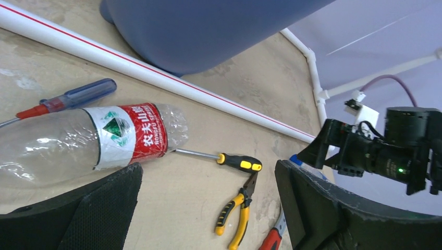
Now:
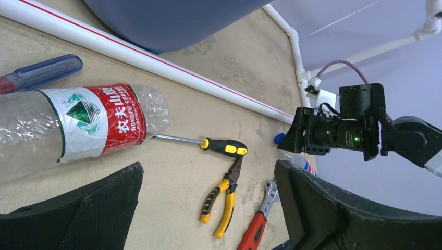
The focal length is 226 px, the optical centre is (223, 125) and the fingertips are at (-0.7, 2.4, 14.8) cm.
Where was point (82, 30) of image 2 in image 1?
[117, 58]
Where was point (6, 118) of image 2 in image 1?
[59, 131]
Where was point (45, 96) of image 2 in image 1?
[87, 113]
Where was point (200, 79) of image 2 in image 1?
[218, 98]
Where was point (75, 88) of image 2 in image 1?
[110, 107]
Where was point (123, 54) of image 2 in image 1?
[150, 77]
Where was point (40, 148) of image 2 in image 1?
[80, 157]
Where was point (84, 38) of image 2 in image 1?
[118, 64]
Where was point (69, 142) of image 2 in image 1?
[103, 153]
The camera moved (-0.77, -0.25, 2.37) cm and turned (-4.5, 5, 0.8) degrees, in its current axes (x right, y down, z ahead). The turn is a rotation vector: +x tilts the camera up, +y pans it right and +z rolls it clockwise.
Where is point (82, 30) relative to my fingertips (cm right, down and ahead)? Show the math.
Match in image 1: (117, 58)
Lens distortion: small
Without the rotation = (117, 58) rotated by (4.5, -5, -0.8) degrees = (87, 36)
Shift in y = 36 - 30 = 6 px, too small to triangulate
Depth ≈ 23.7 cm
Right of the camera ≈ -15.0 cm
Down from the camera ≈ -10.1 cm
Offset = (right, down, depth) - fingertips = (-15.0, -10.1, 23.7) - (-0.7, 2.4, 14.8) = (-14.3, -12.5, 8.9) cm
Between the fingers? no
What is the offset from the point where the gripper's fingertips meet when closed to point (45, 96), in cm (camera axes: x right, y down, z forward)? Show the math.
Match in image 1: (87, 113)
Lens distortion: small
Without the rotation = (87, 113) rotated by (4.5, -5, -0.8) degrees = (57, 96)
Shift in x = 57 - 45 = 12 px
Pixels from centre = 57 - 223 = -166 px
Depth = (focal length * move right - pixels from centre * move ahead) / shift = (226 * (-0.77) - (-166) * 2.37) / 12 = (-174.02 - (-393.42)) / 12 = 219.4 / 12 = 18.3 cm
Right of the camera ≈ -14.7 cm
Down from the camera ≈ -2.4 cm
Offset = (right, down, depth) - fingertips = (-14.7, -2.4, 18.3) - (-0.7, 2.4, 14.8) = (-14.0, -4.8, 3.5) cm
Between the fingers? no
